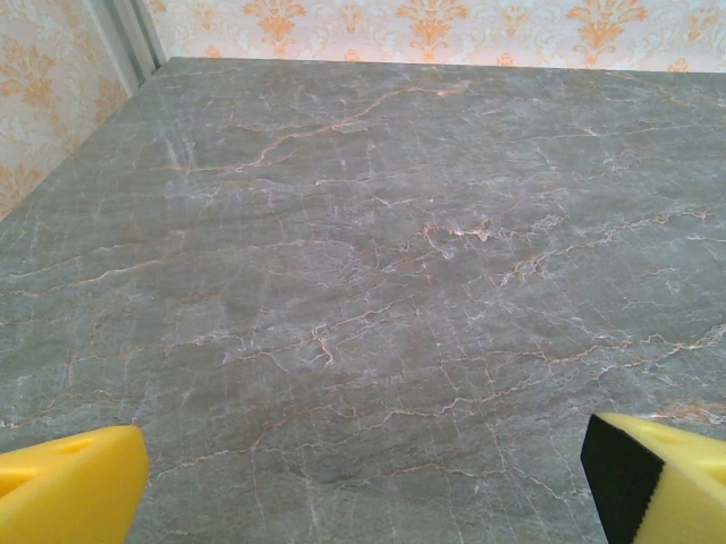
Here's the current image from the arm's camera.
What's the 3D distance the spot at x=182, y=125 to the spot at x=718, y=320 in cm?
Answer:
Straight line: 36.5 centimetres.
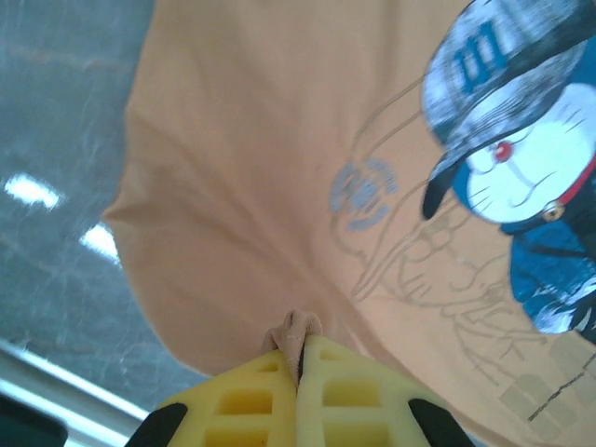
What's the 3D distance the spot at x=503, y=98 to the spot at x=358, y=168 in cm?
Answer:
Straight line: 10.7 centimetres.
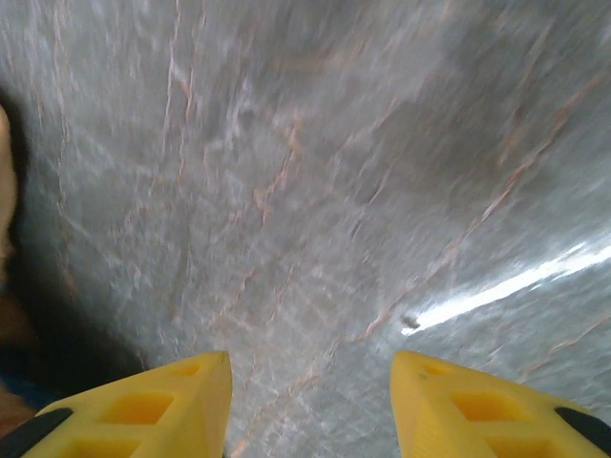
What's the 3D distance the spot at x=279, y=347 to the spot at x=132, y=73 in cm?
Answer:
Straight line: 14.2 centimetres.
